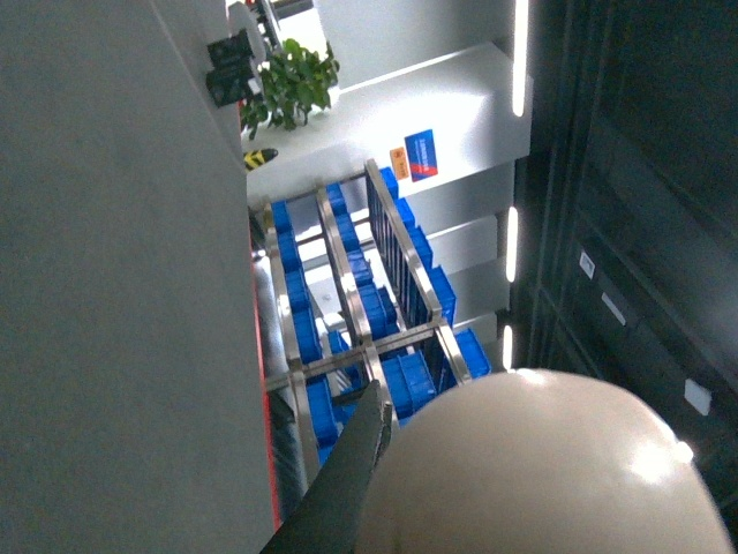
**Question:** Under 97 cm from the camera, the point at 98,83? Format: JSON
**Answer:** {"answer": true}

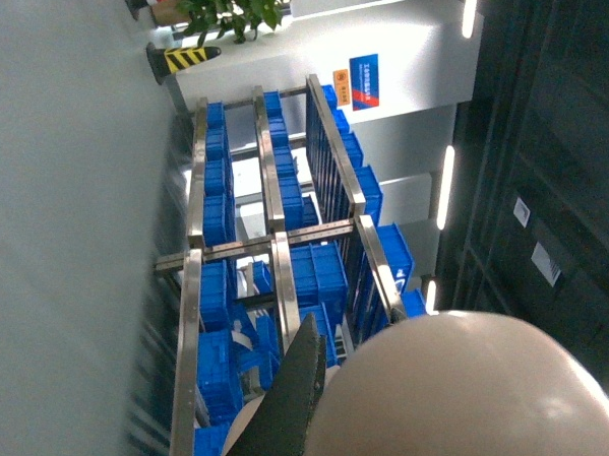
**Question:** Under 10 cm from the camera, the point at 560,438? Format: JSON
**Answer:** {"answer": true}

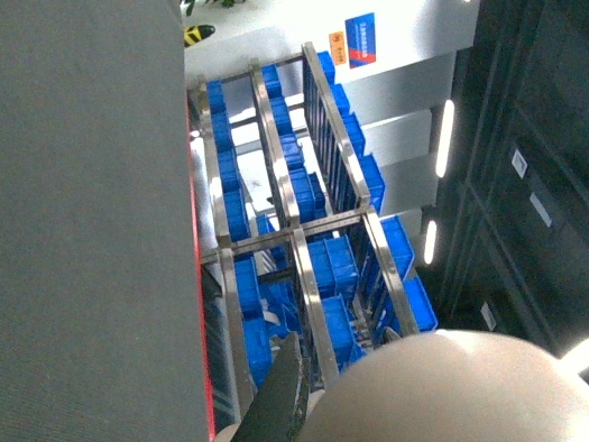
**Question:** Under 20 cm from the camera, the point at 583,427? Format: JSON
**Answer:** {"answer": true}

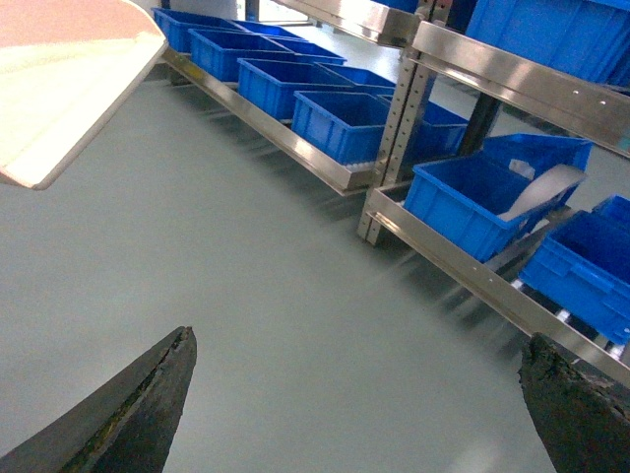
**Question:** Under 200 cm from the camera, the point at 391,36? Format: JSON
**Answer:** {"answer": true}

